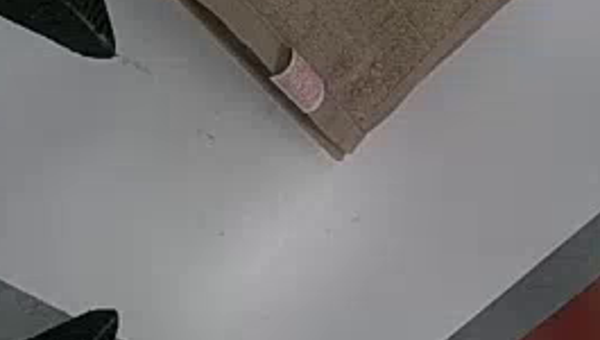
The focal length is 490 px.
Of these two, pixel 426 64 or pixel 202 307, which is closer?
pixel 426 64

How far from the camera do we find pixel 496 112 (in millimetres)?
302

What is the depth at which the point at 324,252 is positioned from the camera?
317 millimetres

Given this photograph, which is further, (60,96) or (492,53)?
(492,53)

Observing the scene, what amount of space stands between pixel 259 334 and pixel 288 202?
10.5cm

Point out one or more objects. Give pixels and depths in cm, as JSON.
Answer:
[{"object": "small label", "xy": [302, 82], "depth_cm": 22.8}]

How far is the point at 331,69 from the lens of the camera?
0.795ft

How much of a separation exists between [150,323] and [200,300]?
34mm

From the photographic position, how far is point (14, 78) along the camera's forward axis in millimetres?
223

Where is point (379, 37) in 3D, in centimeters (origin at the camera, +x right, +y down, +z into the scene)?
(4.0, -6.6, 24.7)

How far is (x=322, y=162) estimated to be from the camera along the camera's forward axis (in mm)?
285

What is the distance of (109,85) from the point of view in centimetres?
23.4

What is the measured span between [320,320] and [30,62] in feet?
0.782

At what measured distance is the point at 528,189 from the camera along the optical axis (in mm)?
339

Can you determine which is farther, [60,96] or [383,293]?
[383,293]

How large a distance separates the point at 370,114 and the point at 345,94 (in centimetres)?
2.0

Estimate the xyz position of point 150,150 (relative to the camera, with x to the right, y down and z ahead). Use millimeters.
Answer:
(-76, -10, 254)

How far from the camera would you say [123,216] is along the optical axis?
0.268 metres
